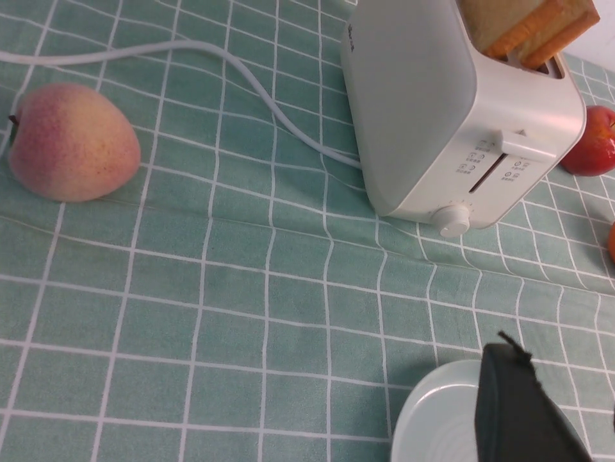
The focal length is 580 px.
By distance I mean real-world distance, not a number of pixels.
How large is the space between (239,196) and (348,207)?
0.094 meters

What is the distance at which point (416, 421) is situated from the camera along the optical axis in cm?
39.6

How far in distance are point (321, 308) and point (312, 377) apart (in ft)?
0.184

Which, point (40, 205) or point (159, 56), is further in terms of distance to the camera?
point (159, 56)

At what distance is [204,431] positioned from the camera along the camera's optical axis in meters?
0.359

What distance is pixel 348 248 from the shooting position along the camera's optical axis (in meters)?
0.474

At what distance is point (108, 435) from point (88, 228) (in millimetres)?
134

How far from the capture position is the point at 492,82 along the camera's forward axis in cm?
39.0

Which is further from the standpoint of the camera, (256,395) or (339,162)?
(339,162)

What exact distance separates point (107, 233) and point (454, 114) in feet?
0.808

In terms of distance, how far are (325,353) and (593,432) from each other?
24.1cm

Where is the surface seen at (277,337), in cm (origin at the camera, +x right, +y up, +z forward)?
(-2.2, -7.6, 41.5)

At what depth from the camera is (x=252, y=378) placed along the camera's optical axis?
0.391 m

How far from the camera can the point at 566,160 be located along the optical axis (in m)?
0.636

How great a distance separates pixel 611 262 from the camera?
599mm

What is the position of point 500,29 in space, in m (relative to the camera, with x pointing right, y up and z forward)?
(0.139, 0.146, 0.413)

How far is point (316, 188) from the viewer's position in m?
0.494

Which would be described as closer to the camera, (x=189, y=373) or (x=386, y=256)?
(x=189, y=373)

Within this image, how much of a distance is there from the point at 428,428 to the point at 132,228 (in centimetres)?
24.6

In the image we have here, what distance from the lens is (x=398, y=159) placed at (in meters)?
0.451

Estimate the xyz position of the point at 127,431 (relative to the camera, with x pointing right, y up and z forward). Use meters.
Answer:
(-0.102, -0.115, 0.339)
